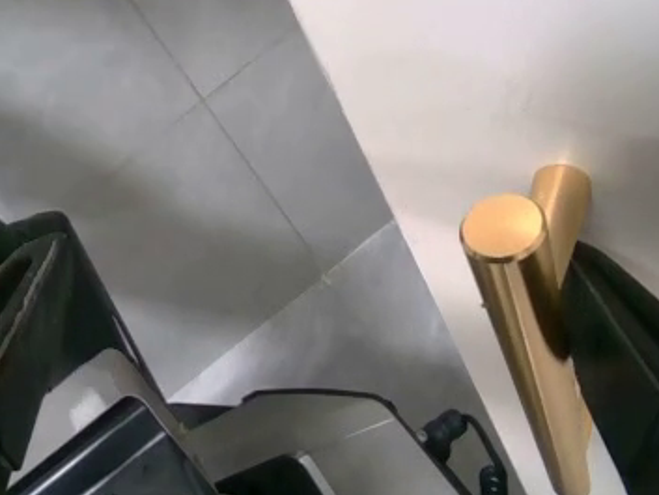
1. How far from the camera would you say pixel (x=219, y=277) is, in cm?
92.6 cm
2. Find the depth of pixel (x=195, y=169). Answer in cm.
78.1 cm
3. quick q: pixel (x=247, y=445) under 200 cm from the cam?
yes
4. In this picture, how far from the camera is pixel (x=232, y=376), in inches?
42.2 in
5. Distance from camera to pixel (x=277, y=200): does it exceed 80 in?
no
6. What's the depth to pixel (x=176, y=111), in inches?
28.1 in
